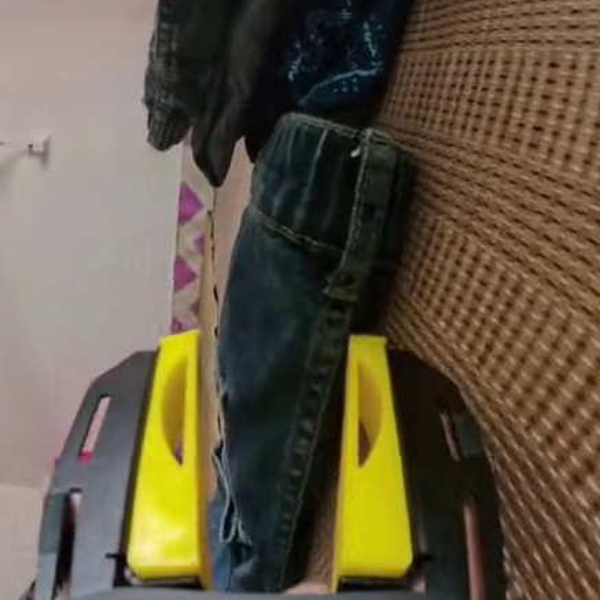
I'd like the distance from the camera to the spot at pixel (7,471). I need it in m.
Around 3.47 meters.
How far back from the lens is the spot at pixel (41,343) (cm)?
Around 283 centimeters.
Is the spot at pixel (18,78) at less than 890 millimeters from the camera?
No.
